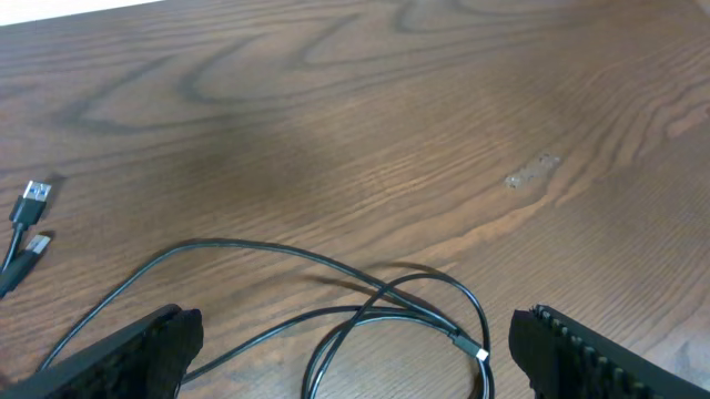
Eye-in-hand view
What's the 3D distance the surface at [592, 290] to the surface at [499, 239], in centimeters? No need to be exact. 11 centimeters
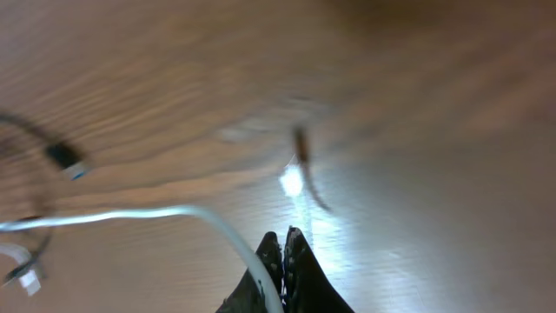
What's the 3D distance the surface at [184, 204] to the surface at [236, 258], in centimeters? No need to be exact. 7 centimeters
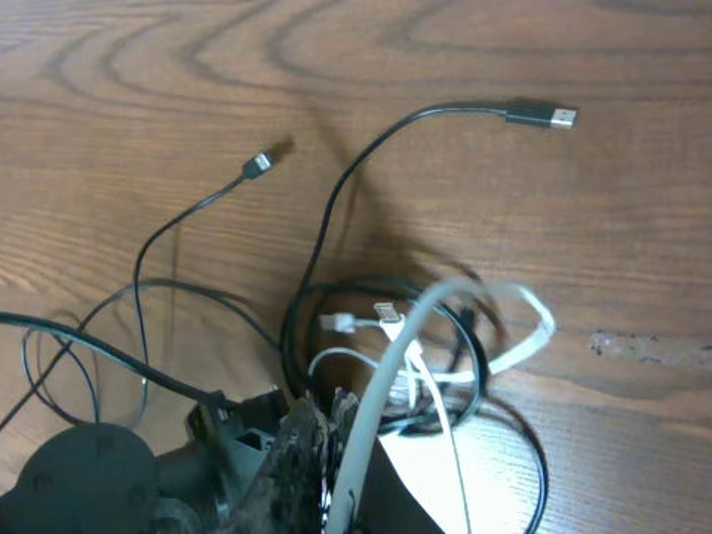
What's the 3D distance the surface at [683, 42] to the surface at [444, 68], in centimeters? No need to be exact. 14 centimeters
